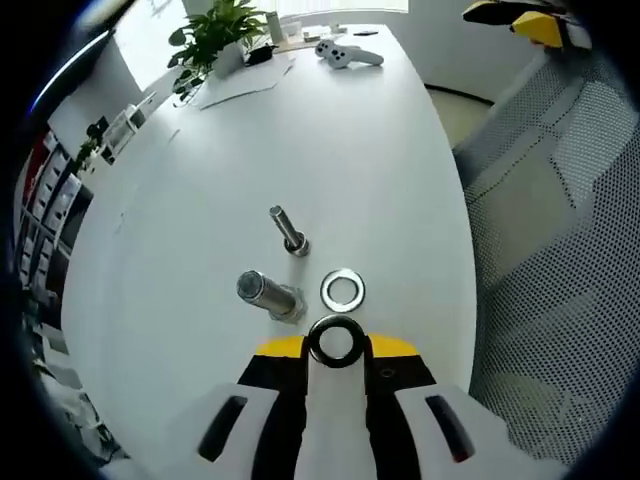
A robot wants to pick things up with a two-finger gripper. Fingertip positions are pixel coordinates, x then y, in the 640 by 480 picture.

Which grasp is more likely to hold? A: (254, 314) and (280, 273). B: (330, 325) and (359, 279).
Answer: A

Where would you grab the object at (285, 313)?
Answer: [[260, 318], [282, 275]]

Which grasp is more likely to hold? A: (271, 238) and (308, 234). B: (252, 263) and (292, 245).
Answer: A

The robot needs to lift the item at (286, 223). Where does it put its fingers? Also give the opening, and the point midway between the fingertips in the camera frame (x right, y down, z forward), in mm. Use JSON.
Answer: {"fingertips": [[269, 242], [310, 224]], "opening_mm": 35, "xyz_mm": [-34, -7, 162]}

